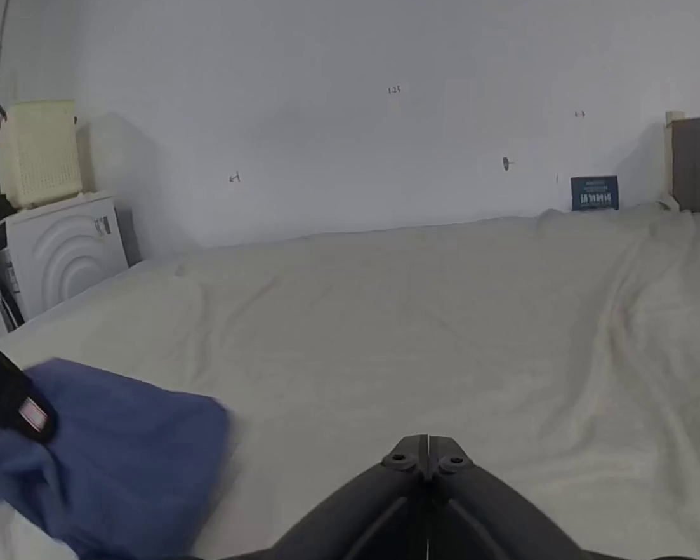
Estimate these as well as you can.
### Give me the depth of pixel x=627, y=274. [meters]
0.422

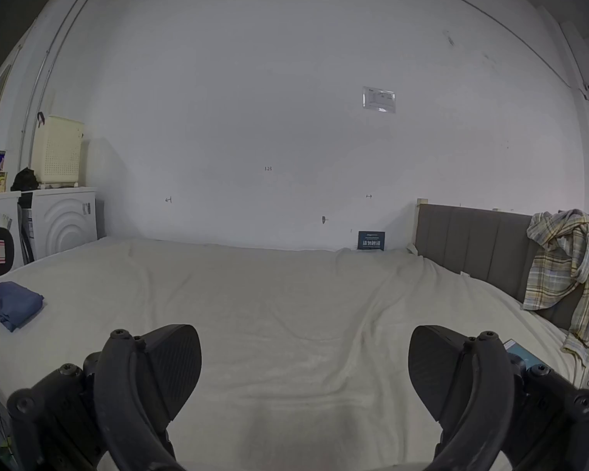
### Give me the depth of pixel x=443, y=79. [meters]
1.109

